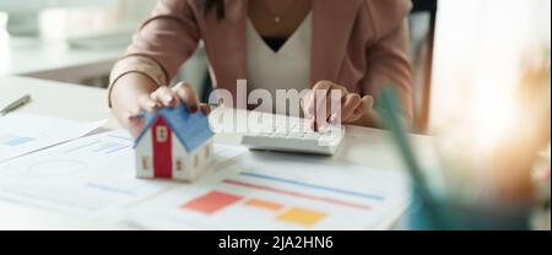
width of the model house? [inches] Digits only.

3.3

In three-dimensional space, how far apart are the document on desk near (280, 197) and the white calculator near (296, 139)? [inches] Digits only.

7.3

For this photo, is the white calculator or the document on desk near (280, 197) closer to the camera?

document on desk

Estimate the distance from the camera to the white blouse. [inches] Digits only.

61.5

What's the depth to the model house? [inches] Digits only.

40.2

